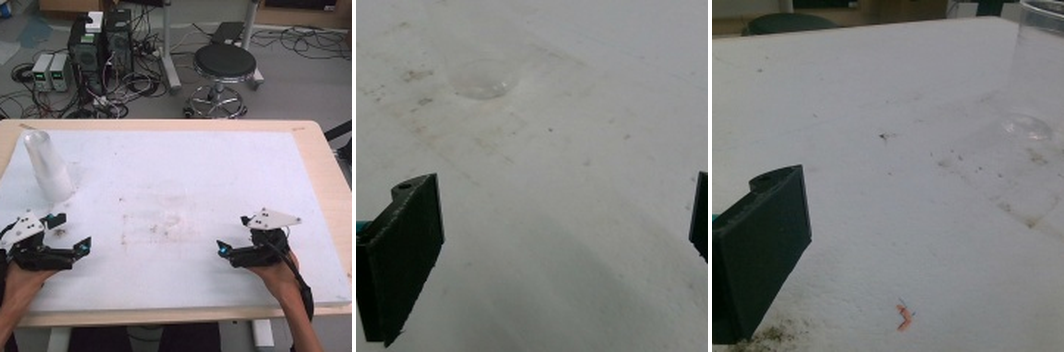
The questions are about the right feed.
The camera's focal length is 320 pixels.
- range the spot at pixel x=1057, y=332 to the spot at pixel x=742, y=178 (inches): 6.9
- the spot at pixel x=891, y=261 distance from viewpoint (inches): 5.8
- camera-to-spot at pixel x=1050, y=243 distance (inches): 6.4
